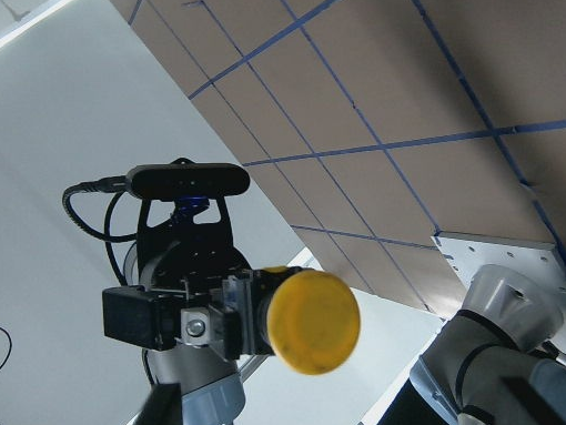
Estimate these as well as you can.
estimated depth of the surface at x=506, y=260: 79.3cm.
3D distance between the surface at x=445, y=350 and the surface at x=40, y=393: 207.7cm.
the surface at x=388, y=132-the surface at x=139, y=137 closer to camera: The surface at x=388, y=132.
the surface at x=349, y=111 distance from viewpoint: 85.2cm.
